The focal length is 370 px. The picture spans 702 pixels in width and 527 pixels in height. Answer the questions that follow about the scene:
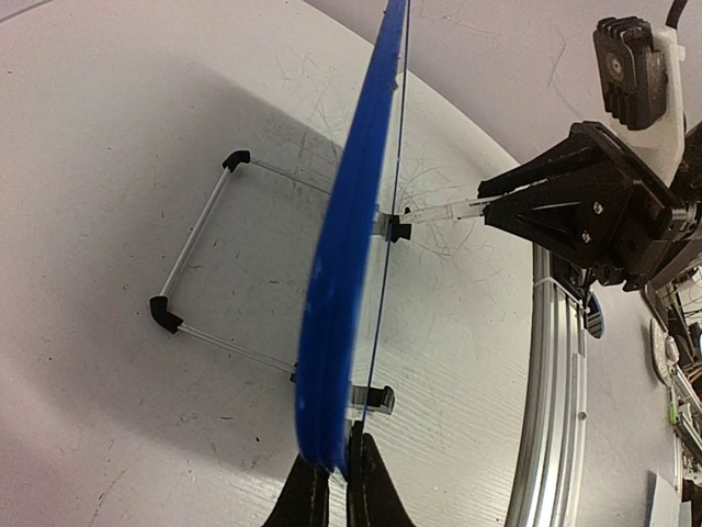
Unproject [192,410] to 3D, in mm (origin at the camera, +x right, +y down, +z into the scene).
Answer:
(-89, 91, 198)

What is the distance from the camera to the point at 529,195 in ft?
0.585

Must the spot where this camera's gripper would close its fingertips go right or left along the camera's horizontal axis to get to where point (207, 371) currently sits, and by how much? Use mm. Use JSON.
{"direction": "left", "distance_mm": 83}

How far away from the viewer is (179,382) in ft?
0.665

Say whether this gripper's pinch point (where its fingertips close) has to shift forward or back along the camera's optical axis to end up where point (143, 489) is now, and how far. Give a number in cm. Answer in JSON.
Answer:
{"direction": "forward", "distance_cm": 6.7}

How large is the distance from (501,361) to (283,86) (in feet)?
1.236

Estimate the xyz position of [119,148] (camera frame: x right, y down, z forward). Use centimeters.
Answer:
(-17.7, -8.6, 25.3)

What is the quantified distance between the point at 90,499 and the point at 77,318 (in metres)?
0.107

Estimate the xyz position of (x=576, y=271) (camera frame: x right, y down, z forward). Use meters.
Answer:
(0.342, 0.022, 0.472)

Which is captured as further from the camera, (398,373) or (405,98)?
(405,98)

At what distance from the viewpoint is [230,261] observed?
0.848ft

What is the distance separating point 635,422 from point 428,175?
52.2 centimetres

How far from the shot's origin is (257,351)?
0.236 metres

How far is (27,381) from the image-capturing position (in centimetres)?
15.4

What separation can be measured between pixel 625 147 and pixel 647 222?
54 mm

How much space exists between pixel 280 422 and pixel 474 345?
20.2 centimetres

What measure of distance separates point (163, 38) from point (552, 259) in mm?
571

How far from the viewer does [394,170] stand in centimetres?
40.2

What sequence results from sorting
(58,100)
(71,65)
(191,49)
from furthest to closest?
(191,49), (71,65), (58,100)

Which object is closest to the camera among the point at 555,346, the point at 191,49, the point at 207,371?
the point at 207,371

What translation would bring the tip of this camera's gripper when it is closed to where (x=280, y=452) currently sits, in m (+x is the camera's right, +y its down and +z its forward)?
(-0.039, 0.070, 0.116)

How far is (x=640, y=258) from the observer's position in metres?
0.160

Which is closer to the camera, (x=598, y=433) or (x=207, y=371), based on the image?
(x=207, y=371)

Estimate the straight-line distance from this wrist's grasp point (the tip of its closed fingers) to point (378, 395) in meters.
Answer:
0.155

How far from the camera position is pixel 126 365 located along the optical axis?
191 millimetres

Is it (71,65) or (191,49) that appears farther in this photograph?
(191,49)

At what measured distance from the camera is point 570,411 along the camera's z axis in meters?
0.343
